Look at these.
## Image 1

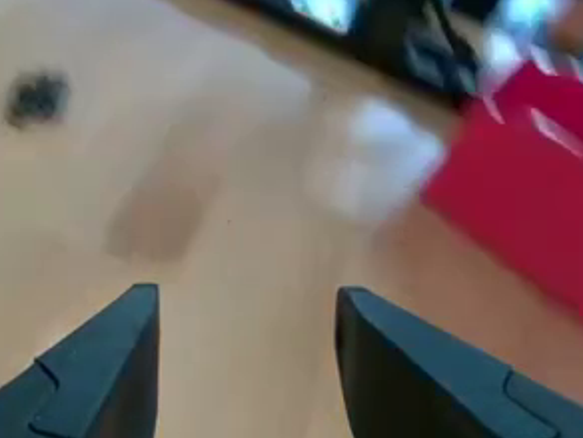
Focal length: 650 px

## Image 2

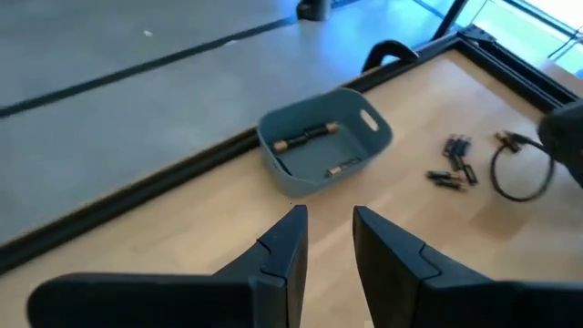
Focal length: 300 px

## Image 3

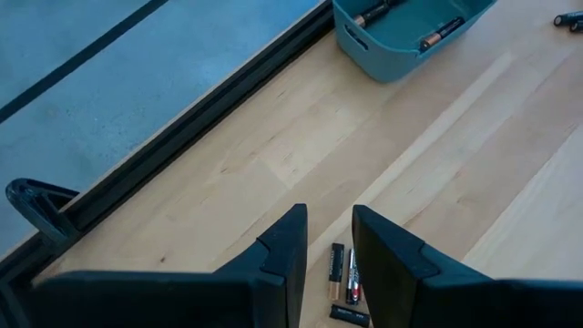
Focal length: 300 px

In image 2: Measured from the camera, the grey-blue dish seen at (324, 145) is 407 mm away.
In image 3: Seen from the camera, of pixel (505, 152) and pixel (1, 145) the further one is pixel (1, 145).
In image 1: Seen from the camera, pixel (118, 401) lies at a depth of 72 mm.
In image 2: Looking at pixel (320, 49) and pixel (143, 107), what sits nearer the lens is pixel (143, 107).
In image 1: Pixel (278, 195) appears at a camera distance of 436 mm.
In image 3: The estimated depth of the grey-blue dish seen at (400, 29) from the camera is 312 mm.
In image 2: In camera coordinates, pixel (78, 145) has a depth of 1274 mm.
